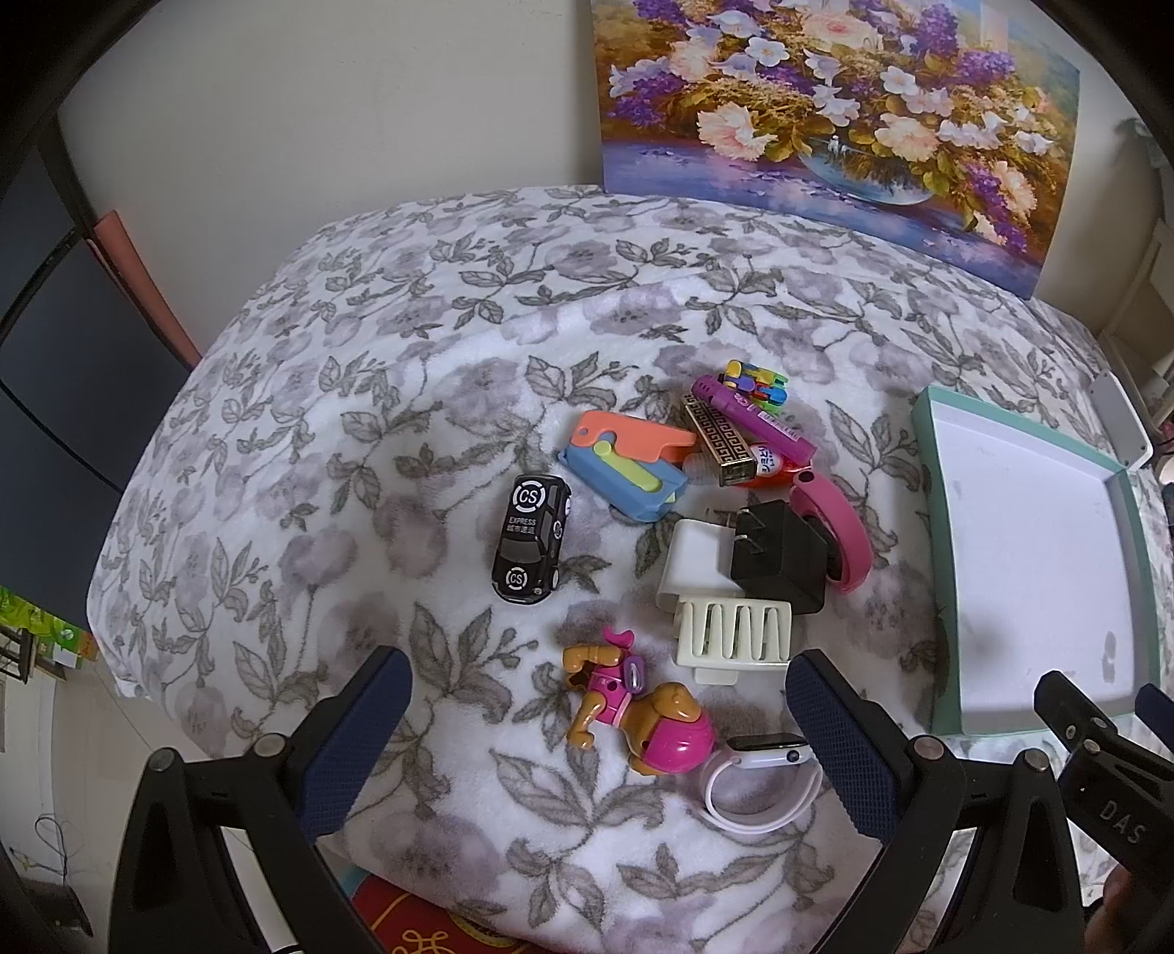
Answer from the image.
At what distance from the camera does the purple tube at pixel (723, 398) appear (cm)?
around 23.9 cm

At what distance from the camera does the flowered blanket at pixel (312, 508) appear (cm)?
around 27.4 cm

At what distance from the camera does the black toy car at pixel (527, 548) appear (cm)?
around 22.4 cm

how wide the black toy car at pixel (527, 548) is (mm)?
around 31 mm

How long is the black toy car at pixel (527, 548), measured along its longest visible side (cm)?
around 6.8 cm

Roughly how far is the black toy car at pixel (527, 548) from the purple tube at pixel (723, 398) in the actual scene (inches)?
around 5.3 in

